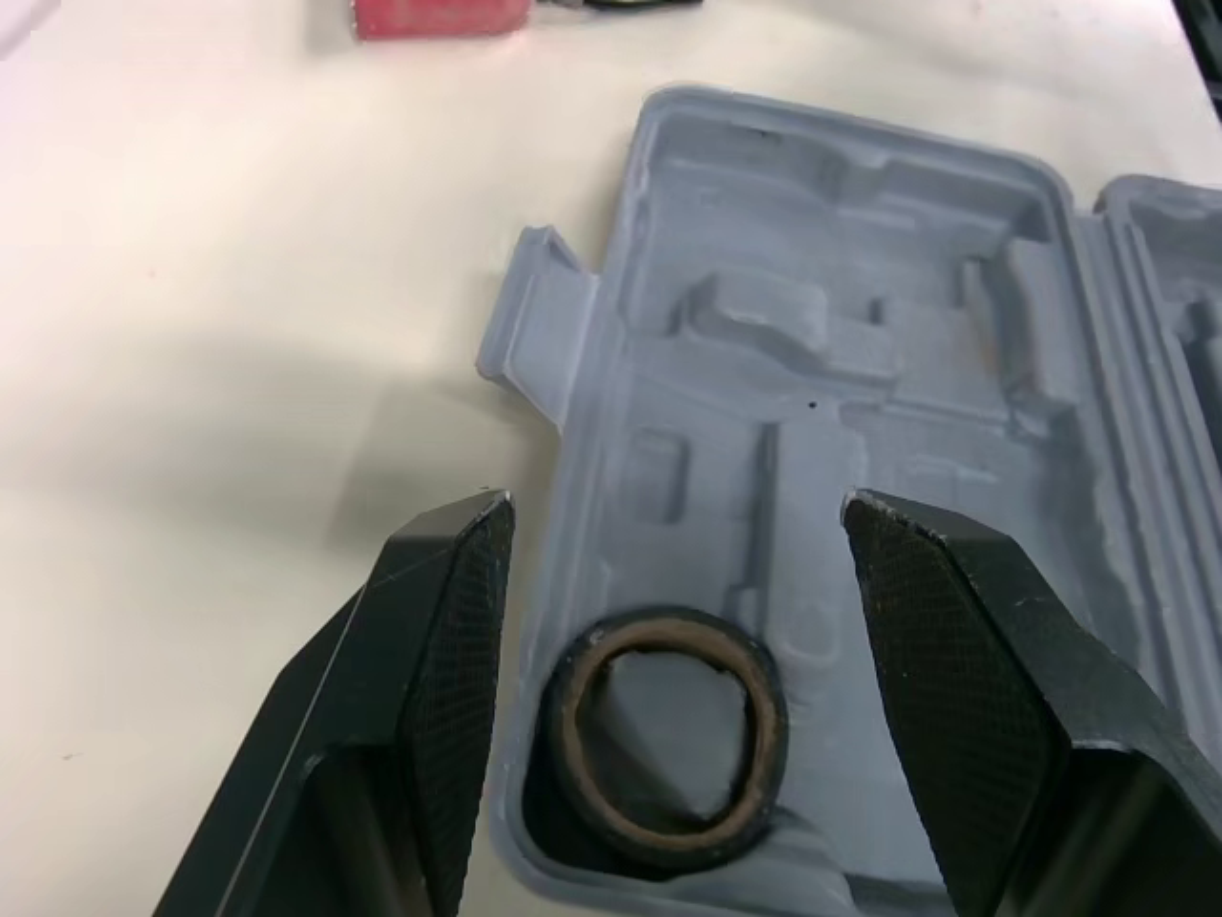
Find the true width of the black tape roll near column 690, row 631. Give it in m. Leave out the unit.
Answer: 0.041
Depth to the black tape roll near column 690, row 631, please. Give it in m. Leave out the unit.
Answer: 0.135
